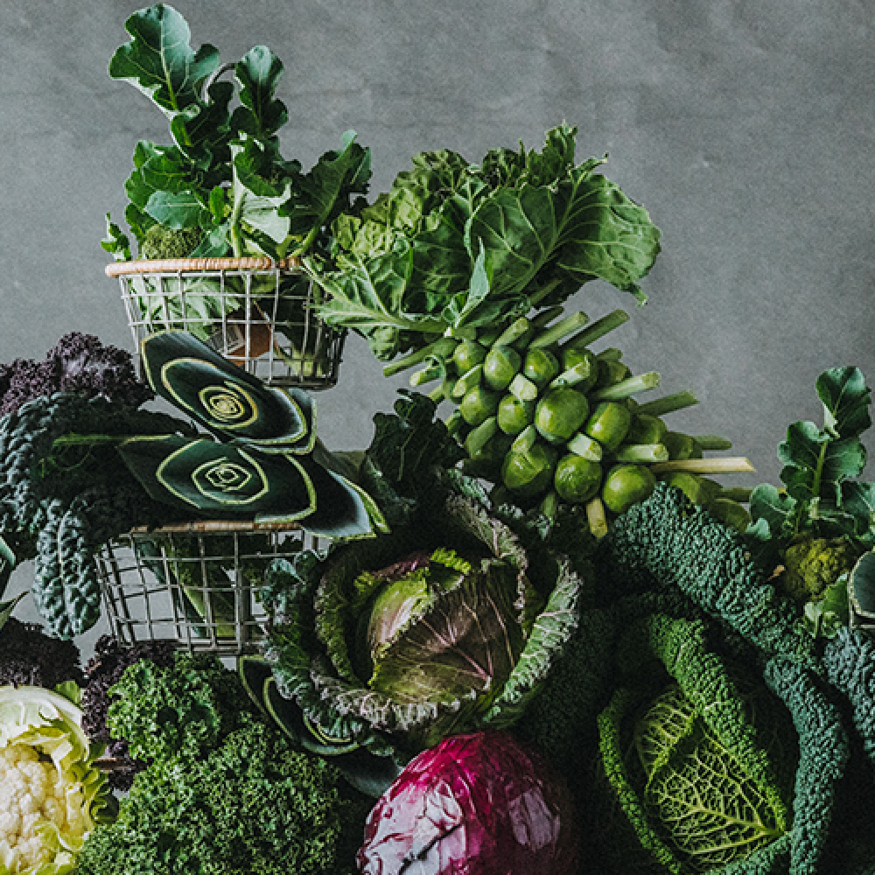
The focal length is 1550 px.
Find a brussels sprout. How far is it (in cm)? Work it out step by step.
Position in the image: (561, 414)
Opposite edges: (542, 436), (580, 392)
Apparent span = √((580 - 542)² + (436 - 392)²) = 58 px
Actual span ≈ 3.9 cm
Depth = focal length · actual span / apparent span = 1550 · 3.9 / 58 = 104.2 cm
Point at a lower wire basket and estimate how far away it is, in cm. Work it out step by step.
Position in the image: (194, 582)
Opposite edges: (103, 599), (325, 545)
Apparent span = √((325 - 103)² + (599 - 545)²) = 228 px
Actual span ≈ 15.7 cm
Depth = focal length · actual span / apparent span = 1550 · 15.7 / 228 = 106.7 cm
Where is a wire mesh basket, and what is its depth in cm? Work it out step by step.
Position in the image: (237, 314)
Opposite edges: (106, 269), (342, 351)
Apparent span = √((342 - 106)² + (351 - 269)²) = 250 px
Actual span ≈ 17.7 cm
Depth = focal length · actual span / apparent span = 1550 · 17.7 / 250 = 109.7 cm
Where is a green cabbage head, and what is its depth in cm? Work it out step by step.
Position in the image: (421, 628)
Opposite edges: (274, 668), (581, 586)
Apparent span = √((581 - 274)² + (668 - 586)²) = 318 px
Actual span ≈ 19.8 cm
Depth = focal length · actual span / apparent span = 1550 · 19.8 / 318 = 96.5 cm
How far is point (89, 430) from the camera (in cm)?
96.8
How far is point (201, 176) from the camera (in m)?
1.09
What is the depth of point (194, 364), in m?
0.95
